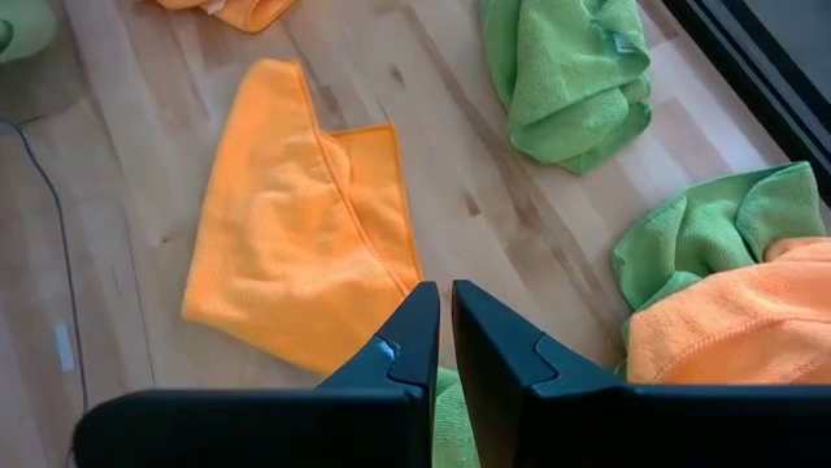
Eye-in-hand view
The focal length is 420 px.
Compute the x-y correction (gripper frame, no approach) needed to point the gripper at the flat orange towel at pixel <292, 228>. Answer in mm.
left: 107 millimetres / down: 60 millimetres
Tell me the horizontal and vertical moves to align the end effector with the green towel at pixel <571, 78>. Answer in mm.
right: 119 millimetres / up: 52 millimetres
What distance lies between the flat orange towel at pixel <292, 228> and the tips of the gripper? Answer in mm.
roughly 252 millimetres
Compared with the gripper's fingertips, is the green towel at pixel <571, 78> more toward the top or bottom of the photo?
top
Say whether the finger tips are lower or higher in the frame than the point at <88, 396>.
higher
